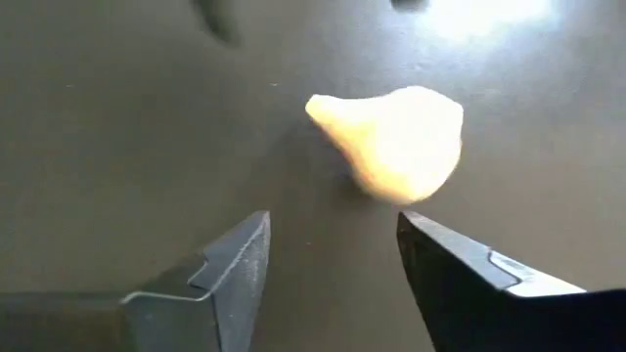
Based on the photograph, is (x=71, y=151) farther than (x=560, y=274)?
No

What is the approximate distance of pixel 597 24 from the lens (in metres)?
0.230

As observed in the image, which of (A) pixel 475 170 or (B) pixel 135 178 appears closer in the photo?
(B) pixel 135 178

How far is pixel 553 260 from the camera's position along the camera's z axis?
16.3cm

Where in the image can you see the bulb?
(391,142)

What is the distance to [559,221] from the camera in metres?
0.171

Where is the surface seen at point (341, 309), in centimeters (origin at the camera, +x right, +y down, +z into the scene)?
(1.2, 5.4, 13.0)

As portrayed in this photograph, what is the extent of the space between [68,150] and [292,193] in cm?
8.9

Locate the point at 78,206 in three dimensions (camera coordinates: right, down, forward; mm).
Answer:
(-87, 11, 118)

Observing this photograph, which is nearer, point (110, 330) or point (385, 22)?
point (110, 330)

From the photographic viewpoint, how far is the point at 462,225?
155mm

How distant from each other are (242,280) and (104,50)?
0.125 metres

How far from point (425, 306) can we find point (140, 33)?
159 mm

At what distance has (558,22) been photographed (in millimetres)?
221

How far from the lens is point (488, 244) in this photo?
156 mm

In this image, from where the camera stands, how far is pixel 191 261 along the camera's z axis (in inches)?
2.79

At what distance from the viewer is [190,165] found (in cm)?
13.2
